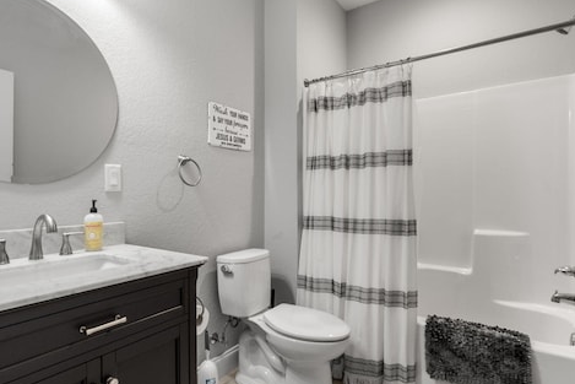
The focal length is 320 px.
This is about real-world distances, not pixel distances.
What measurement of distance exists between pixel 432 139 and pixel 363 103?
912mm

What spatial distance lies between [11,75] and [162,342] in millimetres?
1073

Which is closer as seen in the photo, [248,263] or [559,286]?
[248,263]

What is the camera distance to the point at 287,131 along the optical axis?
215 cm

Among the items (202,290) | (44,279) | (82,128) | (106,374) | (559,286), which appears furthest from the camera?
(559,286)

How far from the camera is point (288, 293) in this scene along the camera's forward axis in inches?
84.4

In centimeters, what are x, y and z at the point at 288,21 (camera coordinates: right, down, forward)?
(-1, -114, 215)

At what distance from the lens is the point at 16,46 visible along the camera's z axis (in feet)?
3.46

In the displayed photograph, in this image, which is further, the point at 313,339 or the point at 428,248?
the point at 428,248

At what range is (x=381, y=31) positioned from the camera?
2.76m

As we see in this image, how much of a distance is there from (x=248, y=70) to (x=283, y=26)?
397 mm

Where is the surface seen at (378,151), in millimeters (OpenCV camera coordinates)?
(501, -230, 1884)

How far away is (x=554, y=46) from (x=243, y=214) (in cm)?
228

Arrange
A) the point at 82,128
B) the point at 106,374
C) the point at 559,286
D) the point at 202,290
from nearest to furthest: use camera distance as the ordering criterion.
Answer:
the point at 106,374 < the point at 82,128 < the point at 202,290 < the point at 559,286

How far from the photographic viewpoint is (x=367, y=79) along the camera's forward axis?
1.94 m

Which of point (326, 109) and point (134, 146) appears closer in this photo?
point (134, 146)

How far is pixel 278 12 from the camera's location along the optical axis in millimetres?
2185

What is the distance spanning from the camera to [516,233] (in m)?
2.31

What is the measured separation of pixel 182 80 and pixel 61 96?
24.0 inches

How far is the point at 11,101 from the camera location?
104 centimetres

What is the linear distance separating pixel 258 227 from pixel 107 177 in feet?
3.61

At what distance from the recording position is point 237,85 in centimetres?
202

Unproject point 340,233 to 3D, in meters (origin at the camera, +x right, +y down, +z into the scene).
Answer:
(0.30, 0.25, 1.97)
